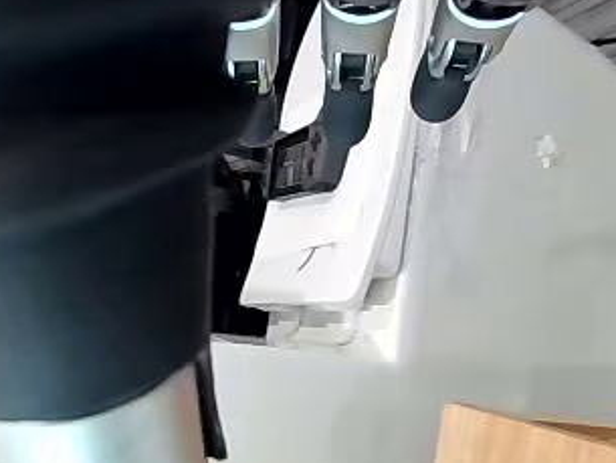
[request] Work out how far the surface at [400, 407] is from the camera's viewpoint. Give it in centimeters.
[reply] 56.0cm, roughly.
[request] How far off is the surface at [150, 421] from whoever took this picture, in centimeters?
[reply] Depth: 6.1cm.
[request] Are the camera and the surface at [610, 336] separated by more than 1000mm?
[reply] No
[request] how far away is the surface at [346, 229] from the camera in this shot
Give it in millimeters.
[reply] 620mm from the camera.
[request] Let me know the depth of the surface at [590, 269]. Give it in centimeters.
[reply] 69.8cm or so.
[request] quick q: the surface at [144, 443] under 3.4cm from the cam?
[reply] No
